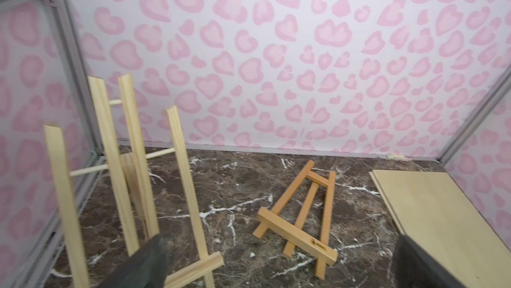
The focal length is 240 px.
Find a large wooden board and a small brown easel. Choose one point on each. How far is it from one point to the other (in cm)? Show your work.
Large wooden board: at (434, 213), depth ≈ 69.3 cm
Small brown easel: at (290, 231), depth ≈ 53.1 cm
Gap in the image plane ≈ 42.9 cm
Depth gap = 69.3 - 53.1 = 16.2 cm
Distance = √(gap in the image plane² + depth gap²) = √(42.9² + 16.2²) = 45.9 cm
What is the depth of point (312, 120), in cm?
76.4
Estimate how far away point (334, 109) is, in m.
0.751
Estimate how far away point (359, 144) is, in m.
0.853
